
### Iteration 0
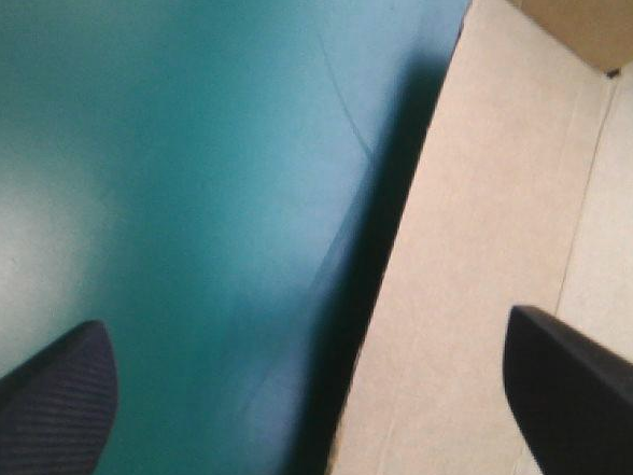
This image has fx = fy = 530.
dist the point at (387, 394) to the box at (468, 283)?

6.3cm

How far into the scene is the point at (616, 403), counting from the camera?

8.3cm

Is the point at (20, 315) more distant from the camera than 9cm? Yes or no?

Yes

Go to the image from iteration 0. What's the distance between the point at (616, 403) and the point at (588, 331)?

19.5cm


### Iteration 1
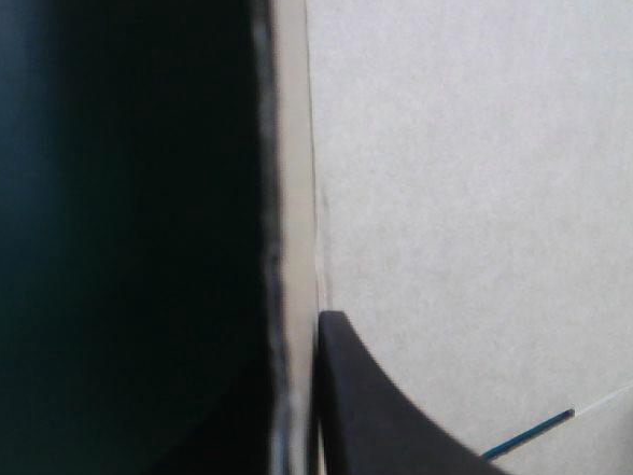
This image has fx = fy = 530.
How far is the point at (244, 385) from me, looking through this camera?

8.7cm

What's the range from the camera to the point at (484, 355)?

19.6cm

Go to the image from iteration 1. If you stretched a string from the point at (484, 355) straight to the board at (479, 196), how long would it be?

5.9cm

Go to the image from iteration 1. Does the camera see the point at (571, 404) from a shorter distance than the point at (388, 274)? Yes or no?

No


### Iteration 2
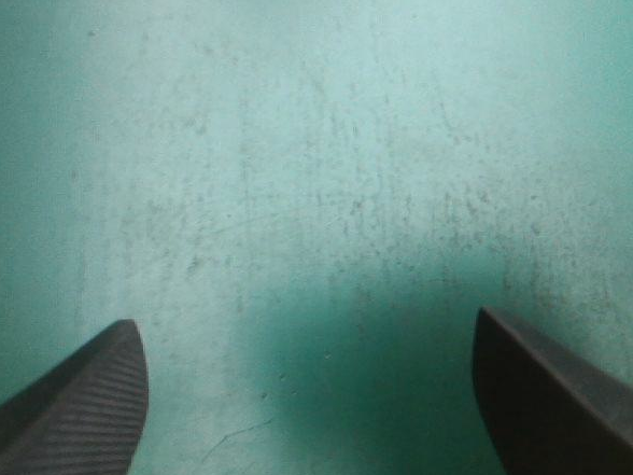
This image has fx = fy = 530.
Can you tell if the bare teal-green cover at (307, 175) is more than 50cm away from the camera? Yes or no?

No

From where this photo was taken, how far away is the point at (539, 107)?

44.4cm

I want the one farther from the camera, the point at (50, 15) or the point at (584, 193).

The point at (584, 193)

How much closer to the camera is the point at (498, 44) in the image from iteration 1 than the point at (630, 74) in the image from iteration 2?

32.9cm

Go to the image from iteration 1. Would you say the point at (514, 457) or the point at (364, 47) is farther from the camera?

The point at (514, 457)

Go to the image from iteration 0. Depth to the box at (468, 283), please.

24.9cm

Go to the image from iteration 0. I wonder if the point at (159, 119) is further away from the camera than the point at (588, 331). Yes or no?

No

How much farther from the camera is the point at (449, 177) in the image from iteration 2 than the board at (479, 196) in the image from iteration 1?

20.7cm

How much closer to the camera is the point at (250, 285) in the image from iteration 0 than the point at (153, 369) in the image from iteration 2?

5.3cm

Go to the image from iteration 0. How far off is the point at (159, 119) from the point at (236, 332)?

9.4cm

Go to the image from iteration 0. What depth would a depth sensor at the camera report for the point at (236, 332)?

22.2cm

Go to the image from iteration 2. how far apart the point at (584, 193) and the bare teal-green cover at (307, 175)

24.4cm

